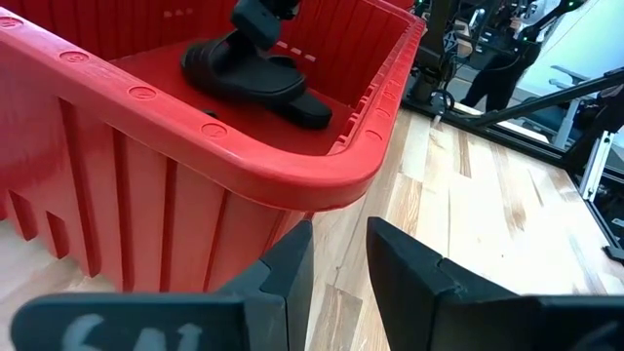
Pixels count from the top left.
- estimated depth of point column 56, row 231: 23.4 cm.
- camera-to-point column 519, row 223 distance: 50.6 cm.
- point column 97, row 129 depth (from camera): 14.4 cm.
